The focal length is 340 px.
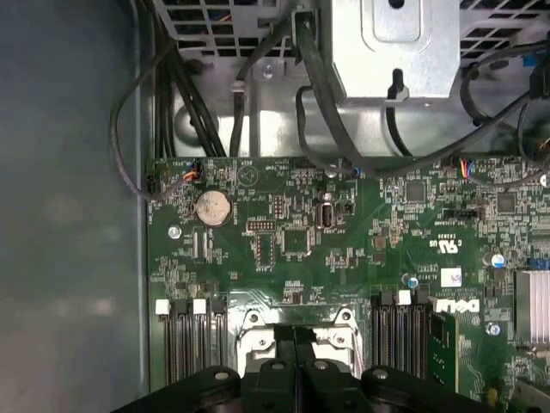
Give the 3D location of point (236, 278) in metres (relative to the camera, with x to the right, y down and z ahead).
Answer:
(-0.022, 0.041, 0.207)

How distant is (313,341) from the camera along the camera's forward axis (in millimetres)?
141

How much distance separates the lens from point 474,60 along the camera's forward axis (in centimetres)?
22.1

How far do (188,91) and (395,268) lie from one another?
6.66 inches

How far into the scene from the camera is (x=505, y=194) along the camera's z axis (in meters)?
0.21

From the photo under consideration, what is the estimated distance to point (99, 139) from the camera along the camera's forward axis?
14.9 centimetres

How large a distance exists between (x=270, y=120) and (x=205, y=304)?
4.76 inches

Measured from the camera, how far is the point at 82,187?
0.442 ft

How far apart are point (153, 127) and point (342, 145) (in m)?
0.13

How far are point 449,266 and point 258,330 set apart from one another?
0.12 m

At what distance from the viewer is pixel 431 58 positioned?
0.13 m

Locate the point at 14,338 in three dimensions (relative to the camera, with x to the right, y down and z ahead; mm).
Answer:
(-73, 36, 95)

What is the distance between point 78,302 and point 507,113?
237 mm

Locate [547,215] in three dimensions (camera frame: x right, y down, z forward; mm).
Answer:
(174, 3, 214)

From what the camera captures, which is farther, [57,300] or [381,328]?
[381,328]

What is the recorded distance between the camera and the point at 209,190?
0.20 meters

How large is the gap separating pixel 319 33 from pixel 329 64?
0.069ft

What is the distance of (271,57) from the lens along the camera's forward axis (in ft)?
0.70

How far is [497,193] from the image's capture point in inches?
8.38

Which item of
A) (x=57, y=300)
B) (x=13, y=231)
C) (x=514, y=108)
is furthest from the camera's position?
(x=514, y=108)

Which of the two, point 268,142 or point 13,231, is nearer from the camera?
point 13,231

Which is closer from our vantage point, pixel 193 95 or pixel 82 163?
pixel 82 163

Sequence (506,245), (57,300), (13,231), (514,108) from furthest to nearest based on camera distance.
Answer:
(506,245) → (514,108) → (57,300) → (13,231)
